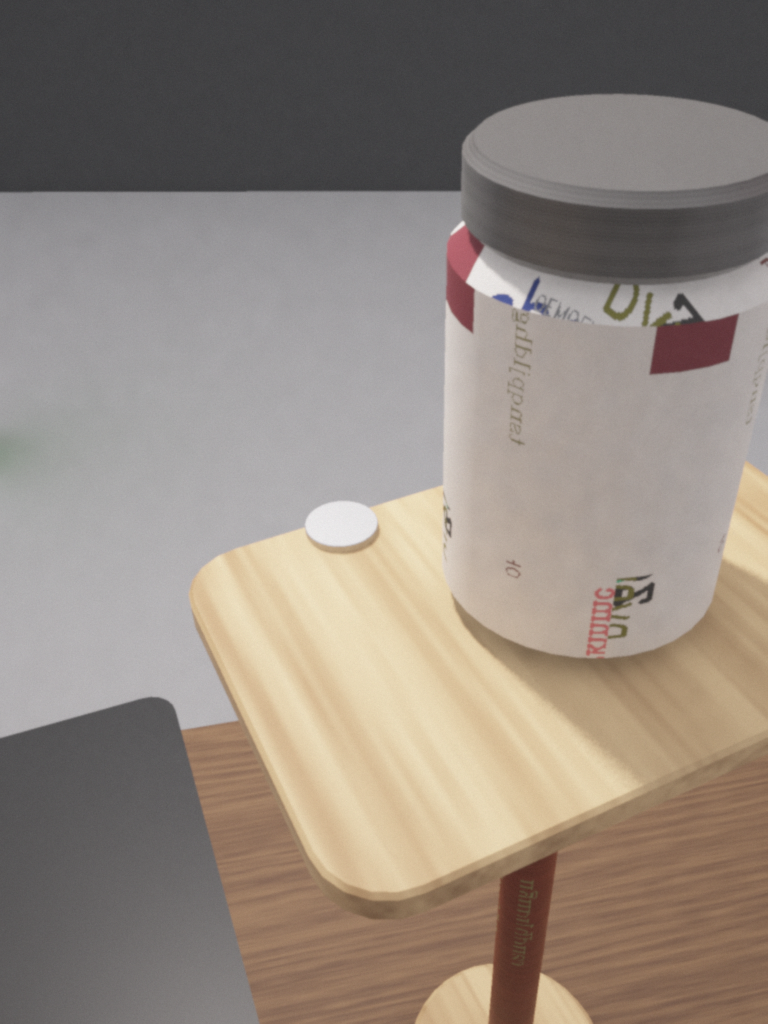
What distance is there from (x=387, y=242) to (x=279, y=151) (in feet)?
1.995

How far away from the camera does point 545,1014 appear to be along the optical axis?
1.229 feet

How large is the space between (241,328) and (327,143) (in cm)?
104.6

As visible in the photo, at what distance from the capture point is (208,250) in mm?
3045

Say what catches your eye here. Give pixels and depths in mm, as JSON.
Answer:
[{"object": "coin", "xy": [341, 526], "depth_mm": 244}]

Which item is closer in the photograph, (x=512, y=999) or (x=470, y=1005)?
(x=512, y=999)

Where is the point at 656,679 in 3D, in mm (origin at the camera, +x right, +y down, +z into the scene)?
(56, 35, 204)

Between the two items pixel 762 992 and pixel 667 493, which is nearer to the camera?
pixel 667 493

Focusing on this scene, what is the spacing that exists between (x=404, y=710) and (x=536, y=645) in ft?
0.099

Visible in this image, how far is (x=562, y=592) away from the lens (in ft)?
0.630

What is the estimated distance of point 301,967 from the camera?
40.0 centimetres

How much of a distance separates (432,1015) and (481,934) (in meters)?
0.043

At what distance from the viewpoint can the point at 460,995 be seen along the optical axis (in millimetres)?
381

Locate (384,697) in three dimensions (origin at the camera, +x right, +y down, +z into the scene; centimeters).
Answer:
(0.0, 3.8, 20.2)

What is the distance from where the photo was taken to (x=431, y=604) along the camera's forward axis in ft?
0.735

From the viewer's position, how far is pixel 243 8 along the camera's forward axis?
309.0 centimetres

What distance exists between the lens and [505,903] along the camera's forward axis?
0.963 ft

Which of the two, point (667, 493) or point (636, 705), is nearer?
point (667, 493)
